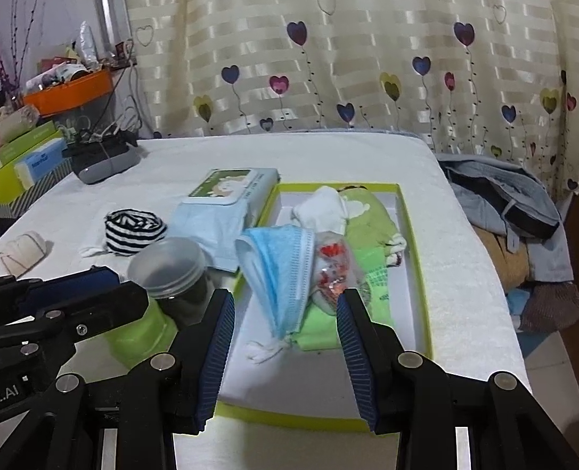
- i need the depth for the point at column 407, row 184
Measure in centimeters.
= 43.9
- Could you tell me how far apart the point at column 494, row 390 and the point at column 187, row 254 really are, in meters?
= 0.250
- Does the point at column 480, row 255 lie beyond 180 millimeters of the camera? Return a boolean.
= true
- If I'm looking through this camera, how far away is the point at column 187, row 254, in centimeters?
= 27.0
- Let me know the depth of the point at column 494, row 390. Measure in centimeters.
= 6.4
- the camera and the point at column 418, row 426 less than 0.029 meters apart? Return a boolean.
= false
